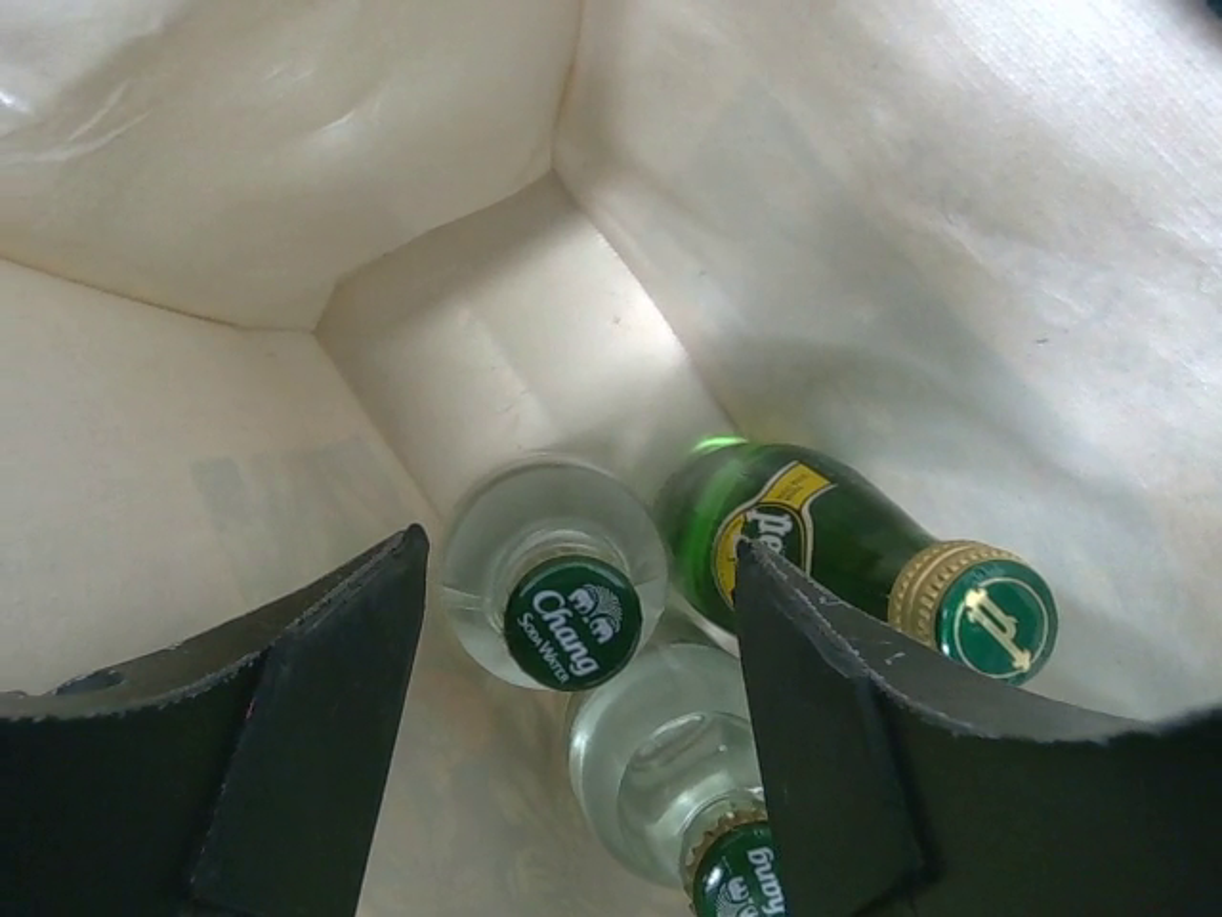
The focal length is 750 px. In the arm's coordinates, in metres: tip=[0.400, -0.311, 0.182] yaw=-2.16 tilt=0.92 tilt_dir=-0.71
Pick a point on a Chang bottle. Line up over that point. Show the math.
Chang bottle: at (554, 554)
Where the gripper would land: (578, 552)
Offset right in the image ≈ -0.005 m
Offset up in the image ≈ -0.001 m
Image right, in the arm's axes = (cos(yaw), sin(yaw)) = (cos(-2.16), sin(-2.16)) = (-0.556, -0.831)
Image up, in the arm's axes = (-sin(yaw), cos(yaw)) = (0.831, -0.556)
Move = offset right · image right + offset up · image up = -0.005 · (-0.556, -0.831) + (-0.001) · (0.831, -0.556) = (0.002, 0.005) m
Goal = tip + move = (0.400, -0.311) + (0.002, 0.005) = (0.402, -0.306) m
Distance to move = √(0.002² + 0.005²) = 0.005 m
Already lined up (within 0.02 m)? 0.005 < 0.02, so yes
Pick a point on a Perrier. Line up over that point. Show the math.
Perrier: at (969, 600)
Where the gripper would land: (578, 552)
Offset right in the image ≈ 0.069 m
Offset up in the image ≈ -0.007 m
Image right, in the arm's axes = (cos(yaw), sin(yaw)) = (cos(-2.16), sin(-2.16)) = (-0.556, -0.831)
Image up, in the arm's axes = (-sin(yaw), cos(yaw)) = (0.831, -0.556)
Move = offset right · image right + offset up · image up = 0.069 · (-0.556, -0.831) + (-0.007) · (0.831, -0.556) = (-0.044, -0.053) m
Goal = tip + move = (0.400, -0.311) + (-0.044, -0.053) = (0.356, -0.364) m
Distance to move = √((-0.044)² + (-0.053)²) = 0.069 m
Already lined up (within 0.02 m)? 0.069 ≥ 0.02, so no
